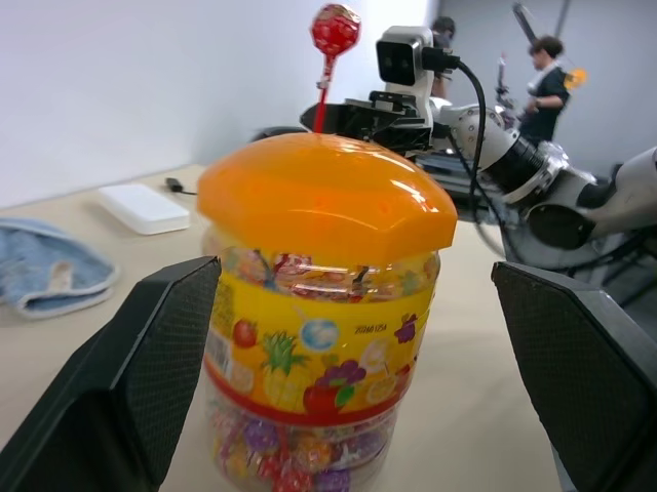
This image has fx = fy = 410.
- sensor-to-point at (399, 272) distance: 186 mm
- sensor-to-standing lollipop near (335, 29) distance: 238 mm
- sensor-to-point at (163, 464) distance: 70 mm
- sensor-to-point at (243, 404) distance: 202 mm
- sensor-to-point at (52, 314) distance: 356 mm
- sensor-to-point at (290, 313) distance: 177 mm
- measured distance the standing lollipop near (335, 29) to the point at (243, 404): 215 mm
